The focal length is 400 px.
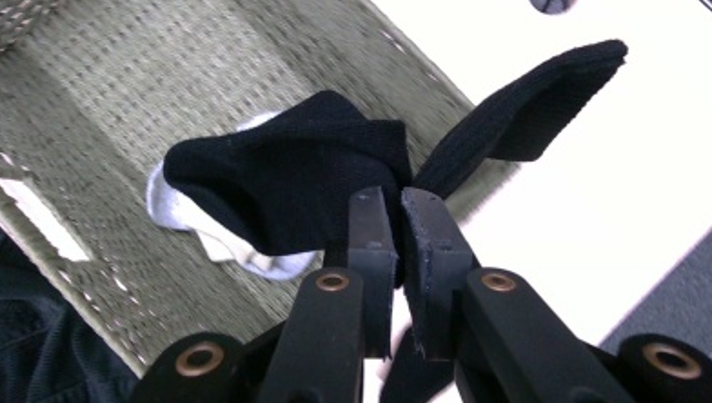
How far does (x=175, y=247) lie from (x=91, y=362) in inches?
5.08

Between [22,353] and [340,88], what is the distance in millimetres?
377

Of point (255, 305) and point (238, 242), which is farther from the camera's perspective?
point (255, 305)

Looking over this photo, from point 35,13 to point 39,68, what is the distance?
0.155 ft

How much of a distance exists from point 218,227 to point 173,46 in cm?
17.5

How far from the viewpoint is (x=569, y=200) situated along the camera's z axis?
350 millimetres

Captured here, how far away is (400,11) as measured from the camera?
13.99 inches

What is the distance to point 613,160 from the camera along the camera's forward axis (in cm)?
35.0

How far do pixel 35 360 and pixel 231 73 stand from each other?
31.7cm

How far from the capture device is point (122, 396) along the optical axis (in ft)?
1.156

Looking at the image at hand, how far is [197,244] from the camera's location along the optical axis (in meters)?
0.351

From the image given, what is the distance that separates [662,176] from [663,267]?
0.265 feet

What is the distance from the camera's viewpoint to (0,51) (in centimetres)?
35.8

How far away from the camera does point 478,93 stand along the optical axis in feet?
1.162

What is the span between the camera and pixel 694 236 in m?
0.346

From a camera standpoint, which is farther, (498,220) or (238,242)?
(498,220)

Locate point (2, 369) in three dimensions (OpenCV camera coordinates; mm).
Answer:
(-319, 152, 358)

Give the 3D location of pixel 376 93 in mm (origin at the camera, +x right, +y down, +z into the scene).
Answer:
(19, -97, 351)

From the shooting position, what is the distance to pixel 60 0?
1.172 ft

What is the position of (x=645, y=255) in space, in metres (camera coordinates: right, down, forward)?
(0.257, 0.048, 0.347)
